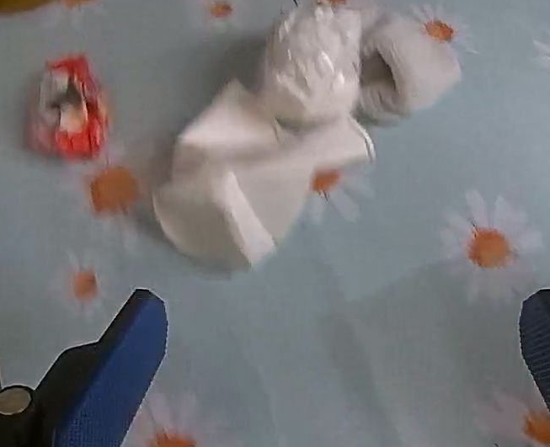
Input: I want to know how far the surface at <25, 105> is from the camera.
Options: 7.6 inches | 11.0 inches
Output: 11.0 inches
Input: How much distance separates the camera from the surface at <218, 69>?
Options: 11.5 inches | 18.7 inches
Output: 11.5 inches
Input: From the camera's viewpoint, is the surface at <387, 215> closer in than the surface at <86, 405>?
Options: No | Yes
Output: No
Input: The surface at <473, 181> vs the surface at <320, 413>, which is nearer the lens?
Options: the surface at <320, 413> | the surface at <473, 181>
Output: the surface at <320, 413>
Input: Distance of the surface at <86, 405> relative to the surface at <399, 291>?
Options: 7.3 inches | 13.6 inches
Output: 7.3 inches
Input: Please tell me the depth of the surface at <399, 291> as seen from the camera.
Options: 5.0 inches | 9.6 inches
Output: 9.6 inches
